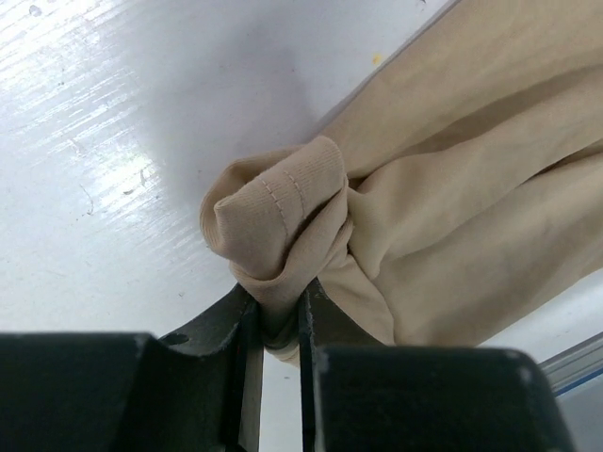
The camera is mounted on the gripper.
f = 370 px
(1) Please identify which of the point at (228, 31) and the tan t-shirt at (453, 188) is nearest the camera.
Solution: In the depth comparison of the point at (228, 31) and the tan t-shirt at (453, 188), the closer one is the point at (228, 31).
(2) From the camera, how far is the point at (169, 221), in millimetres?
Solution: The point at (169, 221) sits 144 mm from the camera.
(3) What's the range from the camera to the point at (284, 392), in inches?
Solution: Looking through the camera, the point at (284, 392) is about 9.4 in away.
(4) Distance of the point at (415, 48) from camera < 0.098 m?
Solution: No.
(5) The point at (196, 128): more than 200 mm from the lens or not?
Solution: No.
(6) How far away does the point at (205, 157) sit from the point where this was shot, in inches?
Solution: In this image, the depth of the point at (205, 157) is roughly 5.2 in.
